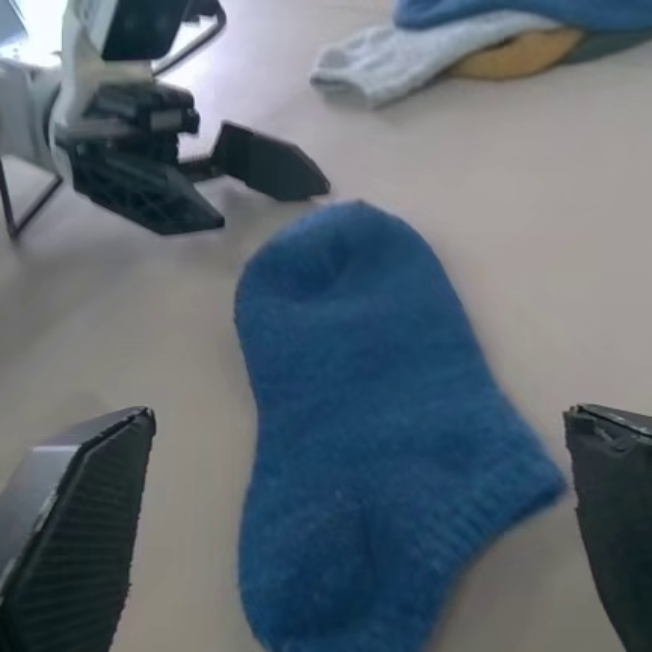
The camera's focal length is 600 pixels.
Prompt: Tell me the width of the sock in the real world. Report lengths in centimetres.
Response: 8.8 cm

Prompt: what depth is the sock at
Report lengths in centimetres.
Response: 17.8 cm

